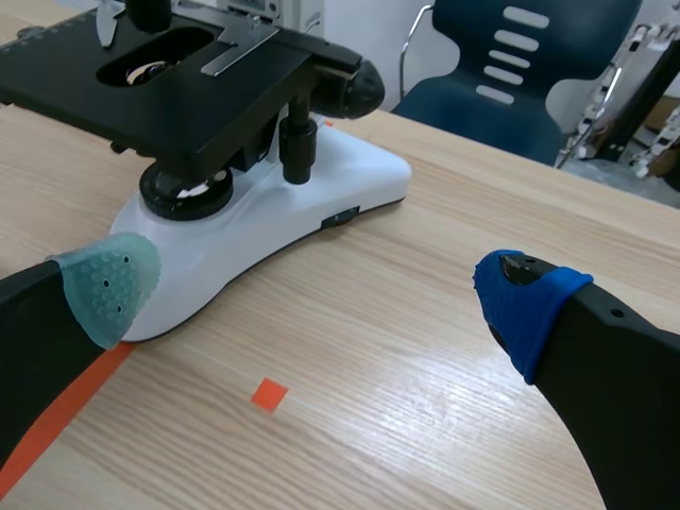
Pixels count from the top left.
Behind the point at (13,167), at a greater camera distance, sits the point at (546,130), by 28.0 inches.
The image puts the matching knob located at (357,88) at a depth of 12.3 inches.
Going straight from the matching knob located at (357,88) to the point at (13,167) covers 13.8 inches.
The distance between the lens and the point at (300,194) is 13.5 inches.
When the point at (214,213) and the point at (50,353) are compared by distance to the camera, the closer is the point at (50,353).
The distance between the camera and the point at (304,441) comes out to 10.8 inches.
